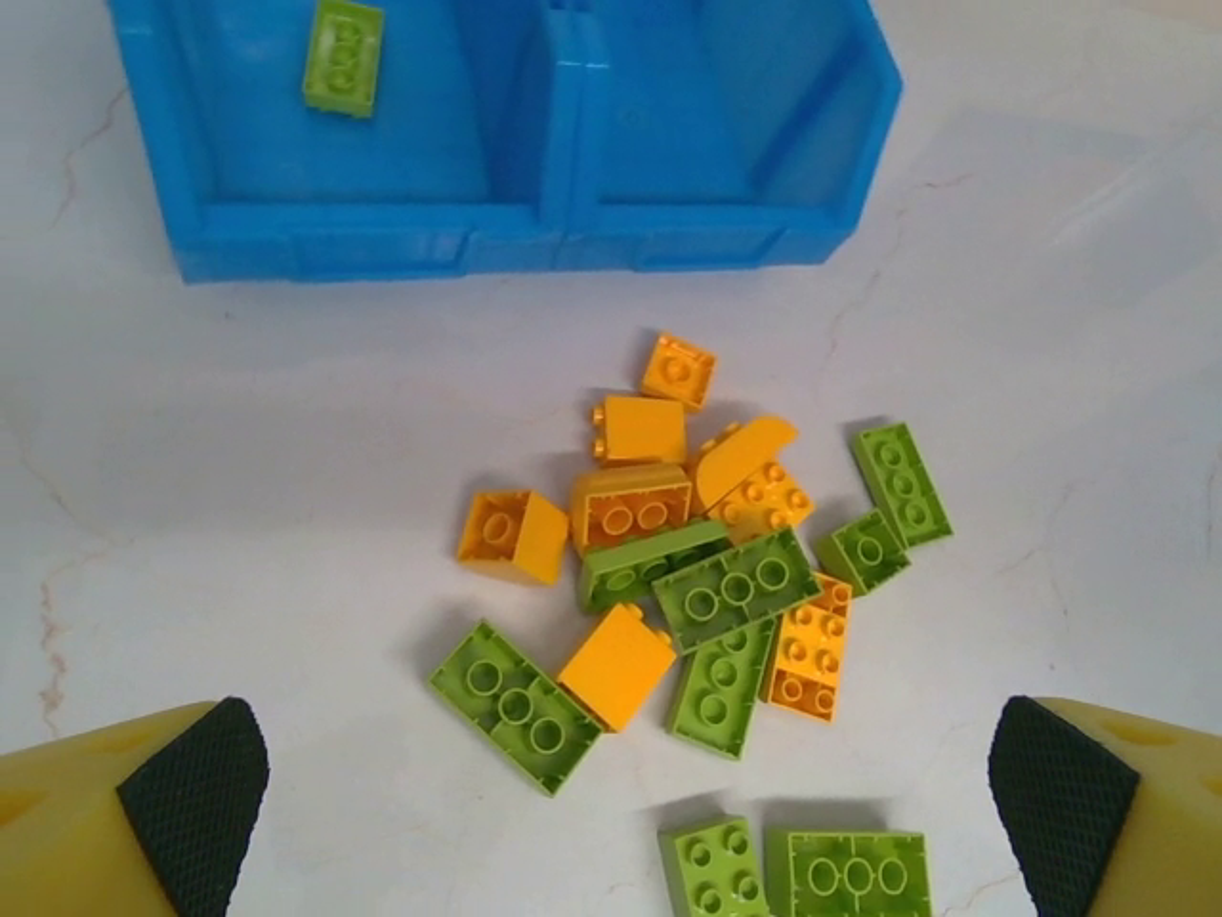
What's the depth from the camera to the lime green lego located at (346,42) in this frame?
About 36.5 centimeters.
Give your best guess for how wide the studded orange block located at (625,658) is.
About 3.2 centimeters.
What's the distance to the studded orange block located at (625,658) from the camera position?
About 28.9 centimeters.
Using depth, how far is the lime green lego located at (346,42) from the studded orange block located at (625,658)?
About 32.1 centimeters.
